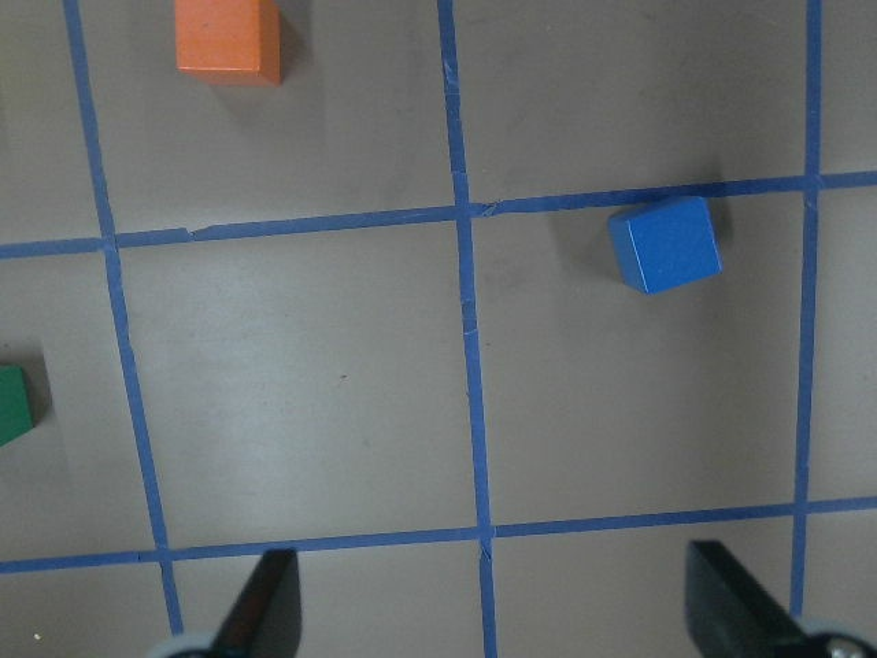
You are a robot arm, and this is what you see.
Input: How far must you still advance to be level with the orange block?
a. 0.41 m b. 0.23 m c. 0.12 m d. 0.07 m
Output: b
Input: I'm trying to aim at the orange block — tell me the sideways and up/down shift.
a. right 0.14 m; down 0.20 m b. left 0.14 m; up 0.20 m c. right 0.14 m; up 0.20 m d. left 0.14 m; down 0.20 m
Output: b
